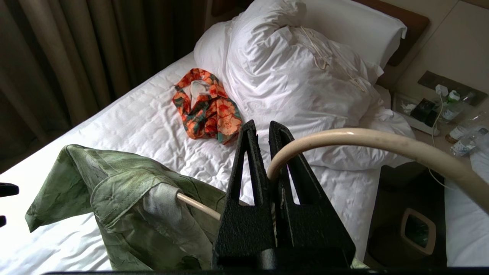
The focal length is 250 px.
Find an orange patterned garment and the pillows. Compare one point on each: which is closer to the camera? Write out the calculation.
Orange patterned garment: pixel (206, 105), depth ≈ 102.4 cm
Pillows: pixel (351, 28), depth ≈ 122.3 cm
Compare the depths: 102.4 < 122.3
Closer: orange patterned garment
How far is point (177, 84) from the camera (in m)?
1.192
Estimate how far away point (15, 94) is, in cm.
139.6
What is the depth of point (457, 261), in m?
1.051
